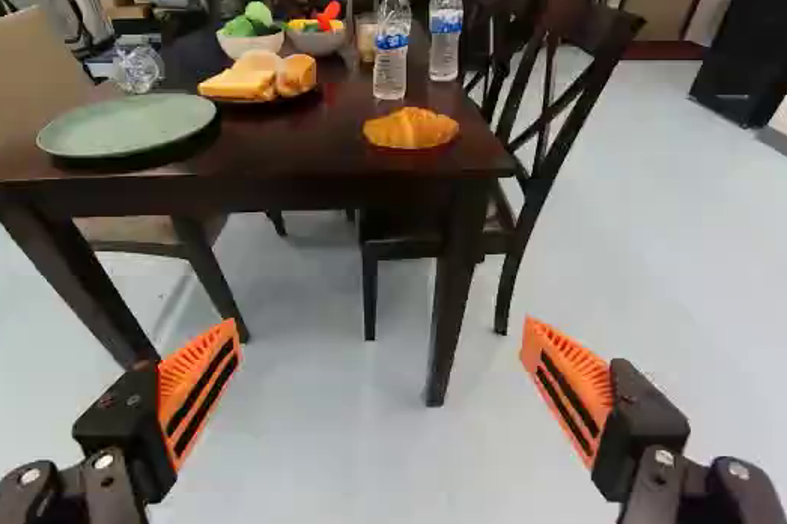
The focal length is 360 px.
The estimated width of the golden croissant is 2.4 inches.
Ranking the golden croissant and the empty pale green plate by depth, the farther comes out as the empty pale green plate.
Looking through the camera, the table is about 19.2 inches away.
